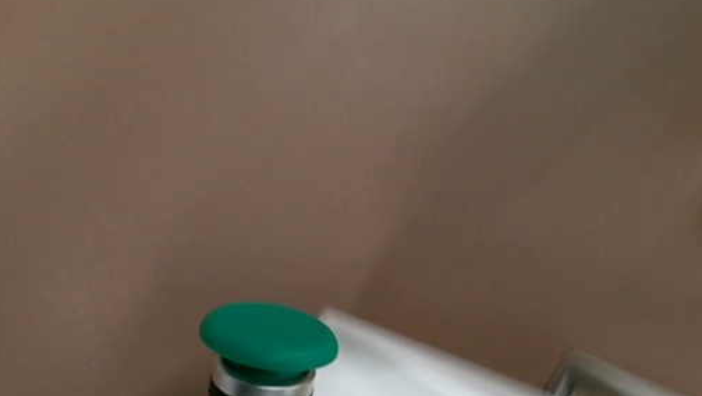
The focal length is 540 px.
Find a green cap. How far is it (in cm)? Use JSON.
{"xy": [266, 340], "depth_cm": 15.0}
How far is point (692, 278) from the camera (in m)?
0.321
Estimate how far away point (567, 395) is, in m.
0.326
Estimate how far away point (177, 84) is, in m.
0.310
